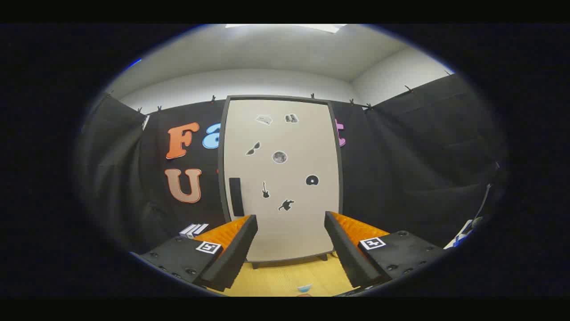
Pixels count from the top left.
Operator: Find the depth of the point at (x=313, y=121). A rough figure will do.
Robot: roughly 488 millimeters
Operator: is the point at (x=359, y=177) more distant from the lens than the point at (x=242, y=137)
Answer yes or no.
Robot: yes
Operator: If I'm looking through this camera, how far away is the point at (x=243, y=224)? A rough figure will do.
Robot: roughly 123 millimeters
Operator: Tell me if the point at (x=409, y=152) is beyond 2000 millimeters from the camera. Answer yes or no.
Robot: no
